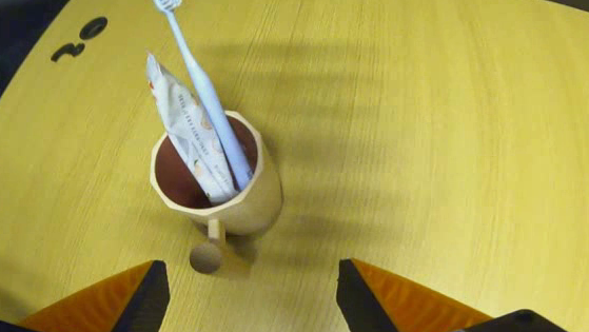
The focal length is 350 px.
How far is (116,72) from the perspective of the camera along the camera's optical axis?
1.307 feet

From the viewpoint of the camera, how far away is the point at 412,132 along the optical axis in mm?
322

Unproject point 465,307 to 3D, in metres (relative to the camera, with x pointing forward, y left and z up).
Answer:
(0.104, -0.064, -0.061)

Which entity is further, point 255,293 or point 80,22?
point 80,22

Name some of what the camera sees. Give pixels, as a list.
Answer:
- cup (246, 198)
- toothbrush (201, 82)

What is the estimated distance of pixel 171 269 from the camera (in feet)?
0.975

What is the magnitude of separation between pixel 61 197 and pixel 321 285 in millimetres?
315

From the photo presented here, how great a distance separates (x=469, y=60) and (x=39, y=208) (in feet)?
1.844

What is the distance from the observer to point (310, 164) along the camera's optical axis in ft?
1.059

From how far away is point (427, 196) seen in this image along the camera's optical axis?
11.72 inches

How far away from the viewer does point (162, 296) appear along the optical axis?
13.4 centimetres

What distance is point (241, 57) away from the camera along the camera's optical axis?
38.1 cm

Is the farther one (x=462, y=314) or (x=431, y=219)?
(x=431, y=219)

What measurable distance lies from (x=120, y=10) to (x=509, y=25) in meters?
0.601

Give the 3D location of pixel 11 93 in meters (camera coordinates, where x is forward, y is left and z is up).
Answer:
(0.408, 0.472, 0.123)

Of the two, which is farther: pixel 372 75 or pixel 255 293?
pixel 372 75

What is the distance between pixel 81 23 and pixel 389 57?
0.504 meters

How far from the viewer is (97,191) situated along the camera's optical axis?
33.6 cm
